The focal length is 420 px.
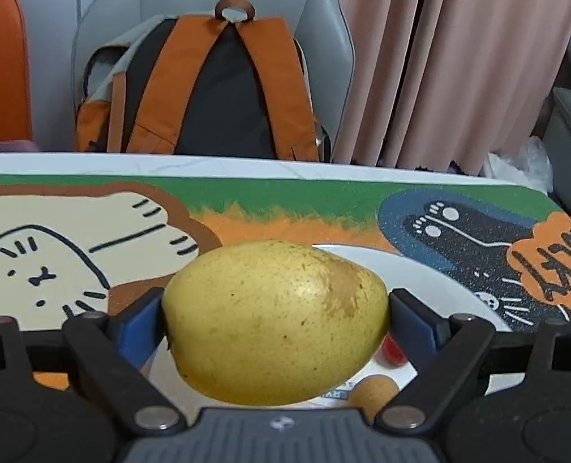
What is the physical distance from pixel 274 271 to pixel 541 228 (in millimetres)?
376

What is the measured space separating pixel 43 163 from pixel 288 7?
0.486 metres

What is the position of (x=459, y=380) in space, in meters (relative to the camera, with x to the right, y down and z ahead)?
(0.033, 0.029, 0.073)

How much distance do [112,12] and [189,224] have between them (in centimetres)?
49.9

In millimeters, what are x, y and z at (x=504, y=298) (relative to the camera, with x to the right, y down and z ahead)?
(174, 57, 301)

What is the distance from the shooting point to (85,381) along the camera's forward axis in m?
0.076

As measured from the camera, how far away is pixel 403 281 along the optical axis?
0.833 ft

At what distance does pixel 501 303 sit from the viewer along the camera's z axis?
29.7cm

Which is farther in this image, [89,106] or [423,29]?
[423,29]

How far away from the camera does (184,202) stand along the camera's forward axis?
13.12 inches

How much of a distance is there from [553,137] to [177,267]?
1.974 metres

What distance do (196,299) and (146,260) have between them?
0.582ft

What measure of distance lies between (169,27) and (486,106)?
1.509 m

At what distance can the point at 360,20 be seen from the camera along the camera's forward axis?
1326 millimetres

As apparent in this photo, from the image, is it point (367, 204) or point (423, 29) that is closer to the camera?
point (367, 204)

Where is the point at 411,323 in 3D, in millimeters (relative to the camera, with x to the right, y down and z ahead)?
(38, 28, 122)

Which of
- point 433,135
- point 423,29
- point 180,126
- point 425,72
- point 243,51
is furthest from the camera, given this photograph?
point 433,135

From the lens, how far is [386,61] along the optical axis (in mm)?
1413

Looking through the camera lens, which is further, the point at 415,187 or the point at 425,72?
the point at 425,72

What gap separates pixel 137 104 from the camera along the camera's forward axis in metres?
0.540

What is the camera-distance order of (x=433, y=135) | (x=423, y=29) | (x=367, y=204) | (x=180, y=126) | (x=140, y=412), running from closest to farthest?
1. (x=140, y=412)
2. (x=367, y=204)
3. (x=180, y=126)
4. (x=423, y=29)
5. (x=433, y=135)

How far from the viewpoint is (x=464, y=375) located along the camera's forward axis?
75 millimetres

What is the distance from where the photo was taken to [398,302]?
13.2 centimetres
